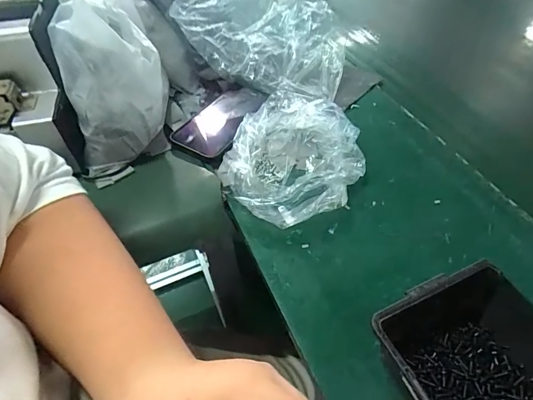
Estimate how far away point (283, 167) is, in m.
0.391
